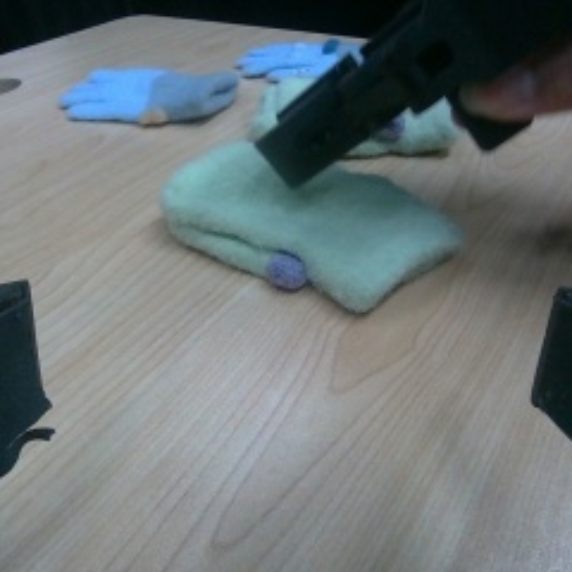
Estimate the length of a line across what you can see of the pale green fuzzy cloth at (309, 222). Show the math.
Real span ~ 11.1 cm
Opposite edges: (178, 172), (430, 268)
Span in pixels = sqrt((430 - 178)**2 + (268 - 172)**2) = 270 px
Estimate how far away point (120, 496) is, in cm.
13.8
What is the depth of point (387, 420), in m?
0.15
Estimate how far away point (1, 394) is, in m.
0.08
